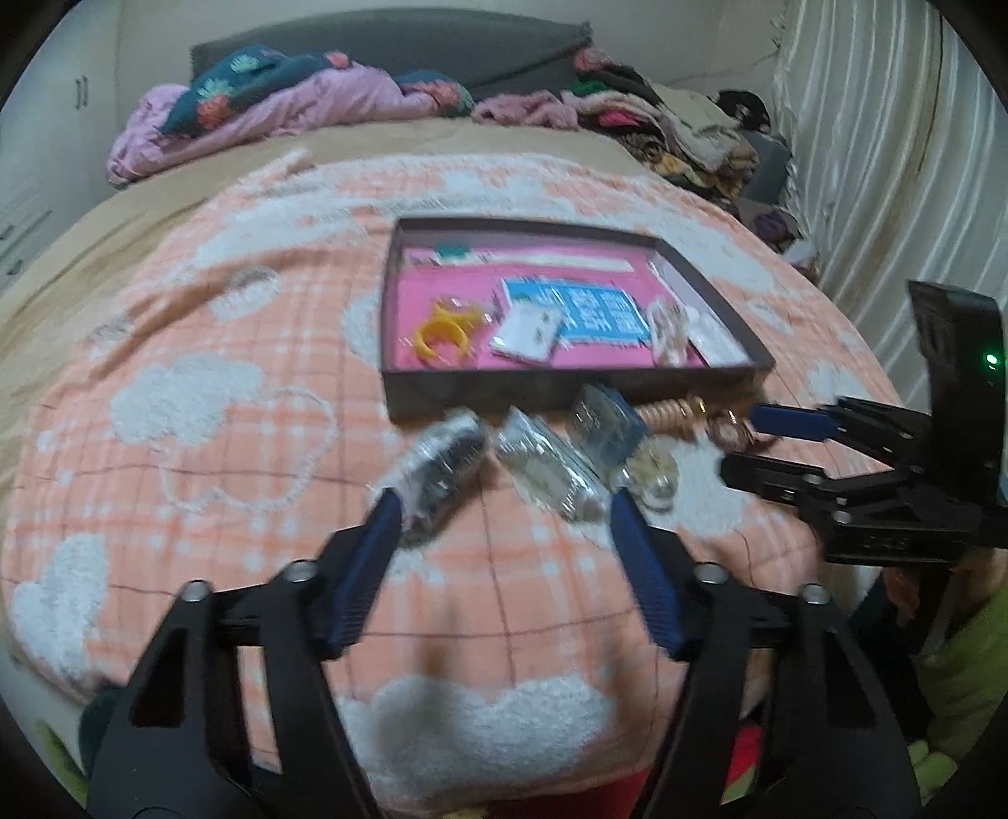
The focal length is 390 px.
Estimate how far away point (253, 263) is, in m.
0.300
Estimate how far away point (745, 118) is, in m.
1.352
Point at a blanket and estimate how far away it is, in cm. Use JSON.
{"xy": [208, 404], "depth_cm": 20.7}
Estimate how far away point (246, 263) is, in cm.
29.7
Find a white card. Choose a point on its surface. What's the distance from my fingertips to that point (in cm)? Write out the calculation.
Where the fingertips would meet: pixel (502, 502), depth ≈ 13.1 cm
White card: pixel (526, 331), depth ≈ 28.0 cm
Forward = object depth - fingertip depth = 28.0 - 13.1 = 14.9 cm
Right of the fingertips ≈ 1.8 cm
Down from the fingertips ≈ -8.6 cm
Total distance = sqrt(forward^2 + right^2 + down^2) = sqrt(14.9^2 + 1.8^2 + (-8.6)^2) = 17.3 cm
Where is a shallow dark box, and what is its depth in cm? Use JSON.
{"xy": [441, 397], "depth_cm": 21.9}
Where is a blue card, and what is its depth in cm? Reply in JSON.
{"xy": [593, 312], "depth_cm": 32.4}
